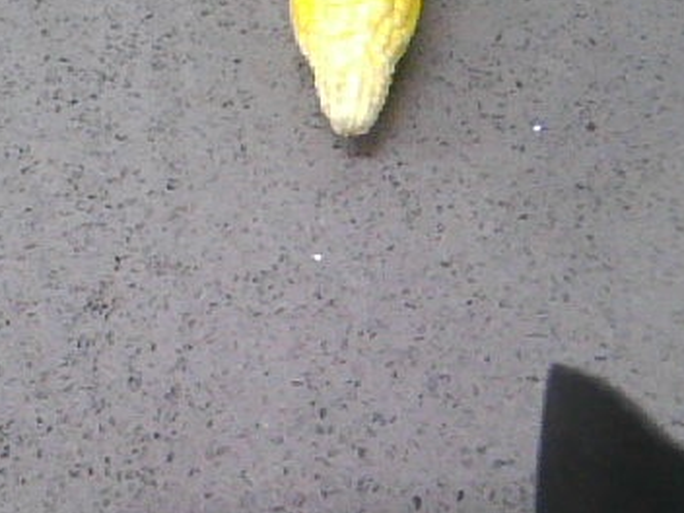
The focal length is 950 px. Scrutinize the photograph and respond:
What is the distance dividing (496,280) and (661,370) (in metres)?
0.05

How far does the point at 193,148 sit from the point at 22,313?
0.08 meters

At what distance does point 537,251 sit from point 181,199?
110 mm

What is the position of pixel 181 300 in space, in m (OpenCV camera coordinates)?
(-0.047, 0.013, 0.279)

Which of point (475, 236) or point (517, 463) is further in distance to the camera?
point (475, 236)

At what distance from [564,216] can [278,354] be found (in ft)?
0.33

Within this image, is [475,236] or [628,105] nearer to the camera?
[475,236]

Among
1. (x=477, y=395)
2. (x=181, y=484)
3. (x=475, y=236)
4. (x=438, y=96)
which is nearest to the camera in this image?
(x=181, y=484)

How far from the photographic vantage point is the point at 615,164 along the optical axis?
1.041 ft

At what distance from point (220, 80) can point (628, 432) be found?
0.785 feet

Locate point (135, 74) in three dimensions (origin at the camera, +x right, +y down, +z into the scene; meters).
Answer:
(-0.070, -0.062, 0.318)

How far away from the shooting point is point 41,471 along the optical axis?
0.25 meters

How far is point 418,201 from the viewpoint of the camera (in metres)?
0.30

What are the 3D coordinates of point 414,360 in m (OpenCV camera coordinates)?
(0.020, 0.029, 0.277)

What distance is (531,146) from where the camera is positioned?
0.32m

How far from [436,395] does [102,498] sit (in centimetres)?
9.5

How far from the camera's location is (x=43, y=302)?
274 millimetres

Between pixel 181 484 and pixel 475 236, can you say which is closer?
pixel 181 484

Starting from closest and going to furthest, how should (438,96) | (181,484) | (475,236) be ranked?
1. (181,484)
2. (475,236)
3. (438,96)

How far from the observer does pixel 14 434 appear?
255 mm

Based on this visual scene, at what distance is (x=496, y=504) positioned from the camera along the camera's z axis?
10.23 inches

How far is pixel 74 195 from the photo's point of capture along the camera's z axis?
11.52 inches

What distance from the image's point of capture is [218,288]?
28.2cm
